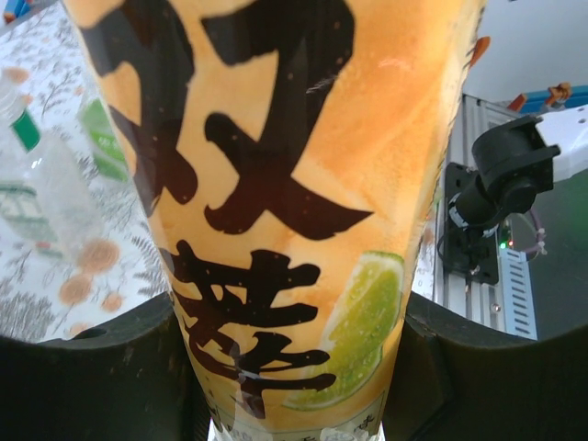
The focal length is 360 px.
Of pixel column 514, row 52 and pixel column 138, row 396, which has the smaller depth?
Pixel column 138, row 396

Say how far pixel column 97, row 105 is from pixel column 293, row 289.
36.2 centimetres

Camera-to-pixel column 293, row 289 range?
6.5 centimetres

